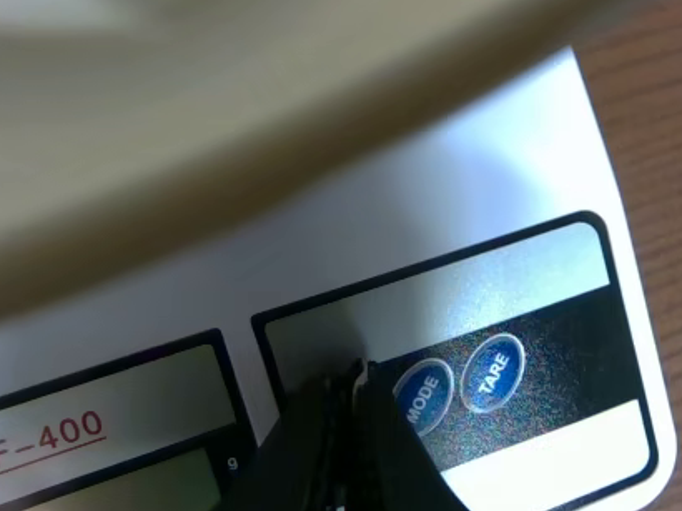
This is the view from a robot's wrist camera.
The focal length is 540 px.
- Pulling the blue TARE button at <494, 368> toward the side edge of the photo it's farthest from: left or right?
1) right
2) left
- 2)
- Which way should the gripper drift, right or left, to bump into the blue TARE button at <494, 368>?
1) left
2) right
- 2)
